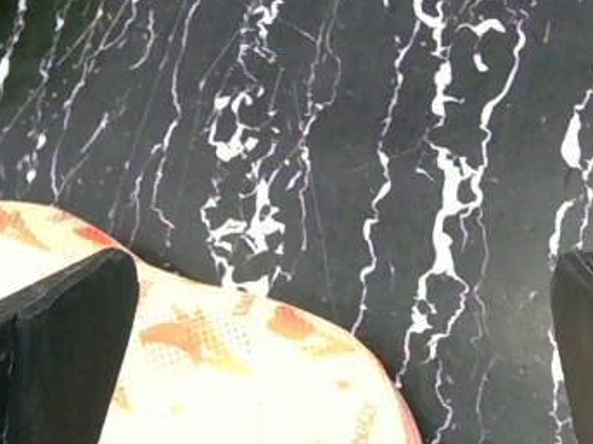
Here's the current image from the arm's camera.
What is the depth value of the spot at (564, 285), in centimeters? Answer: about 13.7 cm
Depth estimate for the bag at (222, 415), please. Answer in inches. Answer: about 12.7 in
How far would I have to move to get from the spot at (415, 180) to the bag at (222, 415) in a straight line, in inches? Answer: about 5.5 in
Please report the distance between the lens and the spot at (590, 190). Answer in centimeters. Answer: about 32.6 cm
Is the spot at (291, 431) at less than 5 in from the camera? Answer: no
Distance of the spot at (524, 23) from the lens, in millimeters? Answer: about 361 mm
